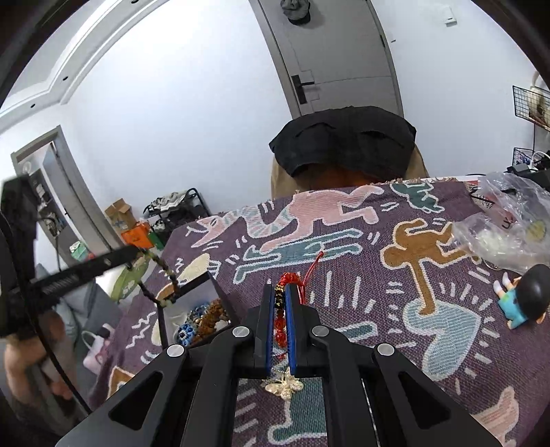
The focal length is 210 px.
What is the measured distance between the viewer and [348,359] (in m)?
0.061

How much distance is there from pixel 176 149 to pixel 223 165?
0.491m

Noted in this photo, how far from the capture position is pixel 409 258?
28.0 centimetres

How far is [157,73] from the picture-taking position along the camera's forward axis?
118.4cm

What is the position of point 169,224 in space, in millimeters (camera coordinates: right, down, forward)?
(-1079, -119, 1917)

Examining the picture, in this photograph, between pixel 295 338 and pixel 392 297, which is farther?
pixel 392 297

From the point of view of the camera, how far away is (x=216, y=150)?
1.652 m

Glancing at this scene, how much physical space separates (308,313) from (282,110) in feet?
5.415

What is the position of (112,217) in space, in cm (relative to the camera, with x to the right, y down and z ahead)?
(-204.7, -23.3, 203.0)

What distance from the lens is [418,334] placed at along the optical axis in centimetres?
19.0

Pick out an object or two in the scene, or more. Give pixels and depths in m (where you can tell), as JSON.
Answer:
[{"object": "jewelry box", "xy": [192, 309], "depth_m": 0.318}, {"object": "counter", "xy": [361, 274], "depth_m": 0.292}, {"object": "red bead bracelet", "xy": [280, 322]}]

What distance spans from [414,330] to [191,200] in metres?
1.959

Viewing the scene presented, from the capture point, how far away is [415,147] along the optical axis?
54.0 cm

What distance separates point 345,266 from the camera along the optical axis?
313 mm

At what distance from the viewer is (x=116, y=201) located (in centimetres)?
205.7

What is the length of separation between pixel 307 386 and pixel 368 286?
0.158 meters

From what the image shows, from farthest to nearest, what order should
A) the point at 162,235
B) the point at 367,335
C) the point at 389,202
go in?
1. the point at 162,235
2. the point at 389,202
3. the point at 367,335

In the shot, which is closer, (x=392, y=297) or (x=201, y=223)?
(x=392, y=297)
